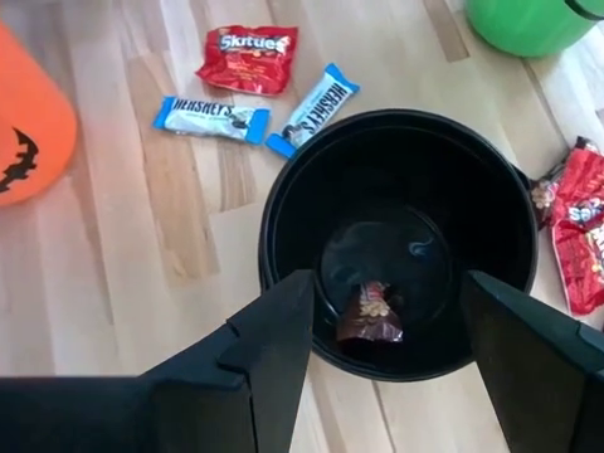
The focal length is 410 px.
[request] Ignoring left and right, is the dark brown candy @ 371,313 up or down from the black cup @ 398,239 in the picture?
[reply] down
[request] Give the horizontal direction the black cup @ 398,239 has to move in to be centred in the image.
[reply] left
